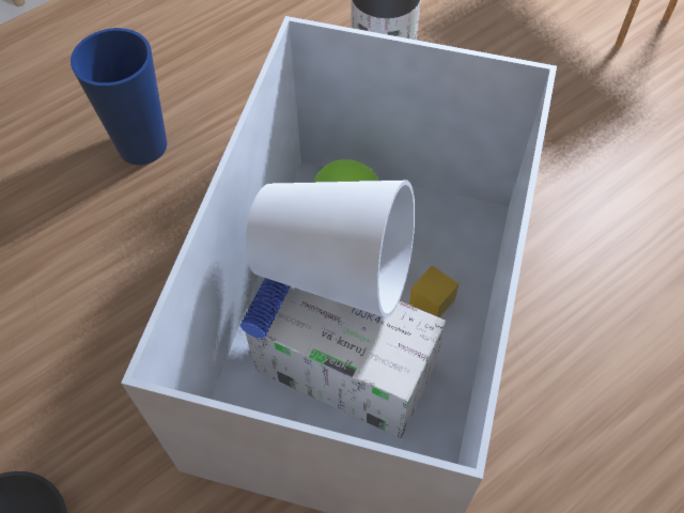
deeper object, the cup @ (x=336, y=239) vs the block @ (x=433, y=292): the block
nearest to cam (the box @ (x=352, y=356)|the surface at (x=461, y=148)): the box @ (x=352, y=356)
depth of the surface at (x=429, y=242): 0.670m
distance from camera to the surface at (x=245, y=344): 0.621m
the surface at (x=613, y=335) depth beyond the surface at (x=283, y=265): 0.134m
